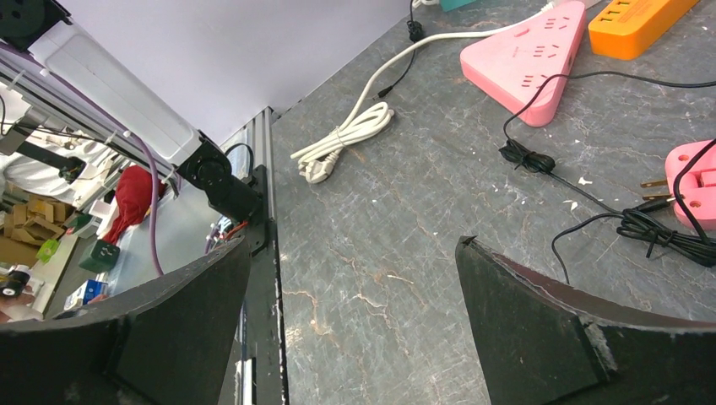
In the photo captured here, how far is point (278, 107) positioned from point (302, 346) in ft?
1.94

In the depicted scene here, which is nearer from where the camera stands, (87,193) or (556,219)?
(556,219)

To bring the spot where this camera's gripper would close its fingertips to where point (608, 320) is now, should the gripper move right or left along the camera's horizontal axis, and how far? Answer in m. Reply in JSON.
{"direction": "right", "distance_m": 0.047}

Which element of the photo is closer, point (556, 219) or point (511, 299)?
point (511, 299)

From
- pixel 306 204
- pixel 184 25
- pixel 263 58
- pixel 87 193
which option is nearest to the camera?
pixel 306 204

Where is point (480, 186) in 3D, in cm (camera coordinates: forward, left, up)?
(37.6, -12.9, 1.8)

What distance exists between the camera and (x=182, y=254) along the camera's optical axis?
26.97 inches

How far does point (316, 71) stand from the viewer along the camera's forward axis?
2.615 ft

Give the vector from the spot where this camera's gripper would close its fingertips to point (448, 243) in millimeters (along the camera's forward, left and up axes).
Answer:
(214, -94, -23)

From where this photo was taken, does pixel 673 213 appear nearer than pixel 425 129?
Yes

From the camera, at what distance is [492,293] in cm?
11.1

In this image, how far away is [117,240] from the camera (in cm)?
94.3

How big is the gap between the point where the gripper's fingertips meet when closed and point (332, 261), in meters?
0.30

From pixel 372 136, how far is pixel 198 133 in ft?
0.80

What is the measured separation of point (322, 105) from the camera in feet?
2.23

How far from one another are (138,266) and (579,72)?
33.54 inches

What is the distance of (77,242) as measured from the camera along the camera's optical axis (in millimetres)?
4277

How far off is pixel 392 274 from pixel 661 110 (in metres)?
0.28

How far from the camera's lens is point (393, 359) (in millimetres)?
332

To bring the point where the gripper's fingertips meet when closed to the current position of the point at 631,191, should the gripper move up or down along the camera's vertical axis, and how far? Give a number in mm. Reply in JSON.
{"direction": "up", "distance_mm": 27}

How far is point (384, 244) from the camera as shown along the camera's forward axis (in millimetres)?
412

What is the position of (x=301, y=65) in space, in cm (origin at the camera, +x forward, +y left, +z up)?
(78.1, 11.7, 29.7)

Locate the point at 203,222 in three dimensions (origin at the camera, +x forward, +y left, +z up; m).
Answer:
(0.705, 0.295, -0.036)

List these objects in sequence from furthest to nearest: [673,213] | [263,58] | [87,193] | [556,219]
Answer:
[87,193] > [263,58] > [556,219] > [673,213]

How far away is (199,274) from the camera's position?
0.335 ft

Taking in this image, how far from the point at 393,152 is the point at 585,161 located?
0.23m

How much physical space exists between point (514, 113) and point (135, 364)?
15.66 inches
